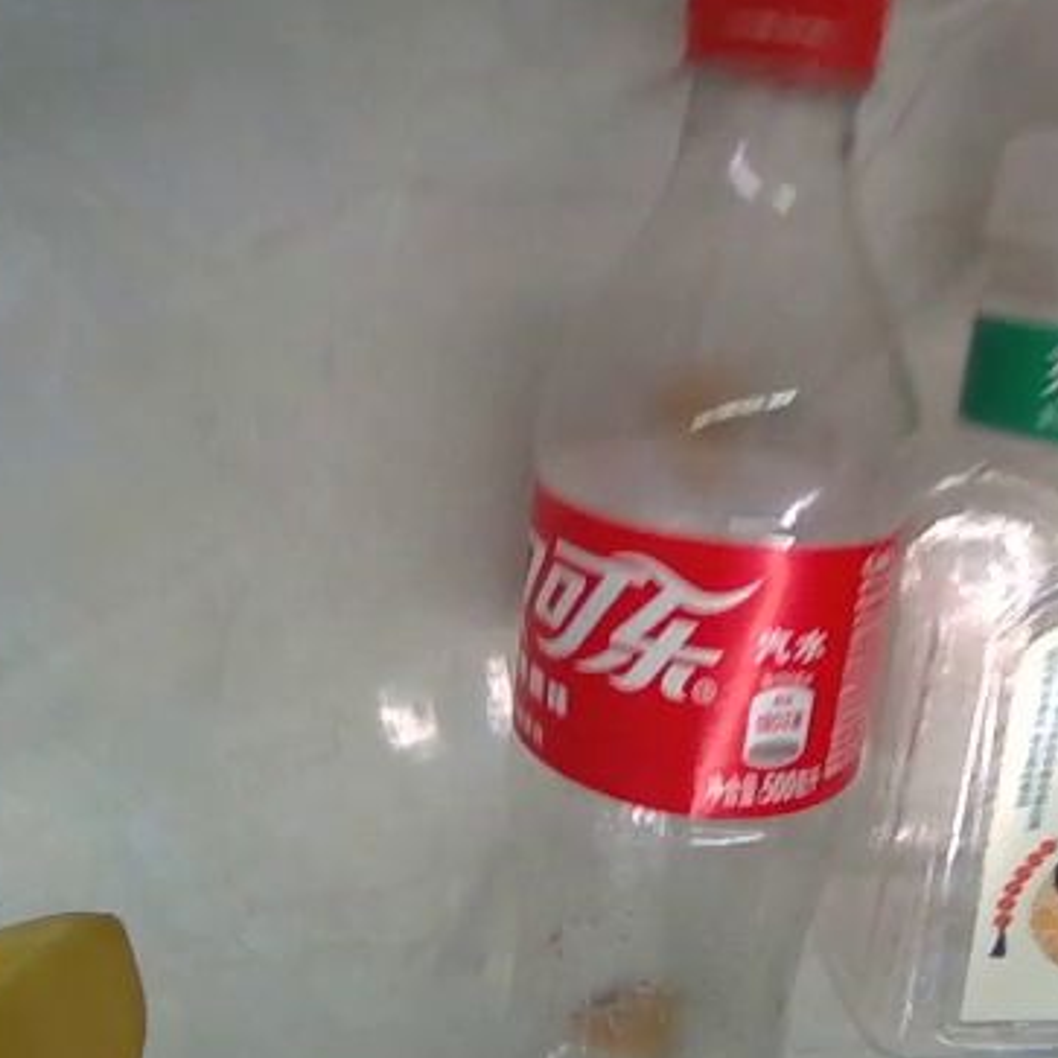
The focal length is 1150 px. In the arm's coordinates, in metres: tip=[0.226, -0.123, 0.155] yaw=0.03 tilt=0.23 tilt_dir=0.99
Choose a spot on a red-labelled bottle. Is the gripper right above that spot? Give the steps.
Red-labelled bottle: pixel (686, 680)
Going straight down, the gripper lands at: (569, 622)
Error right in the image ≈ 0.017 m
Error up in the image ≈ -0.007 m
Image right, in the arm's axes = (cos(yaw), sin(yaw)) = (cos(0.03), sin(0.03)) = (1.000, 0.030)
Image up, in the arm's axes = (-sin(yaw), cos(yaw)) = (-0.030, 1.000)
Move = error right × image right + error up × image up = 0.017 × (1.000, 0.030) + (-0.007) × (-0.030, 1.000) = (0.017, -0.006) m
Goal = tip + move = (0.226, -0.123) + (0.017, -0.006) = (0.243, -0.129) m
Distance to move = √(0.017² + (-0.006)²) = 0.018 m
Lined up (within 0.02 m)? 0.018 < 0.02, so yes
